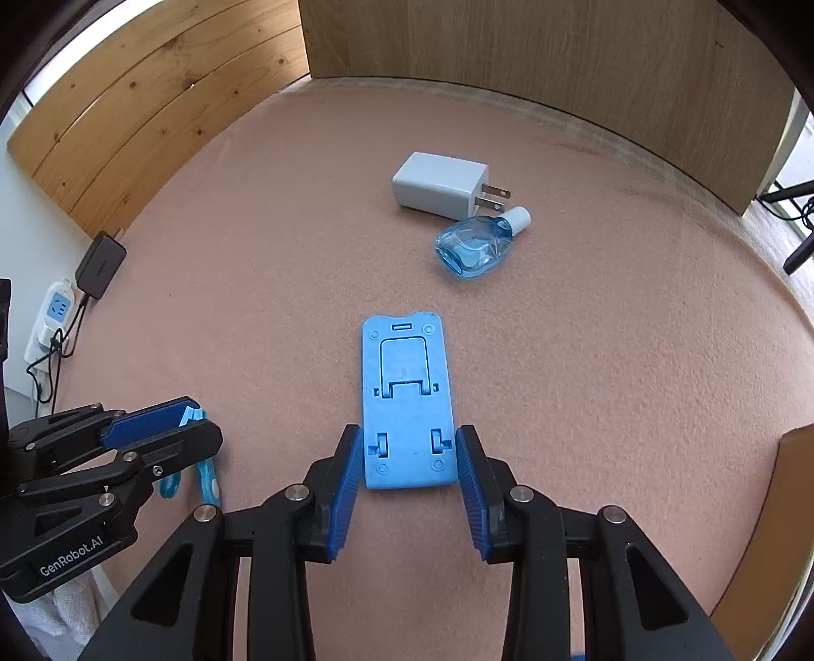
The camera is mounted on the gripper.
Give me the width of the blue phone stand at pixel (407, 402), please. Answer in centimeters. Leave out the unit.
4
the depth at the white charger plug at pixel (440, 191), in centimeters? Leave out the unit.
15
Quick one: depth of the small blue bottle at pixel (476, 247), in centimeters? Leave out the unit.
15
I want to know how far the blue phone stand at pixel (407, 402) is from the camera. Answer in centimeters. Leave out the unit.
13
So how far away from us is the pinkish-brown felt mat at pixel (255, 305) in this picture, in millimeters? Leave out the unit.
168
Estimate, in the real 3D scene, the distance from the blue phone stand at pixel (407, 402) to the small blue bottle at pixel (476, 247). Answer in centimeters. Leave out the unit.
8
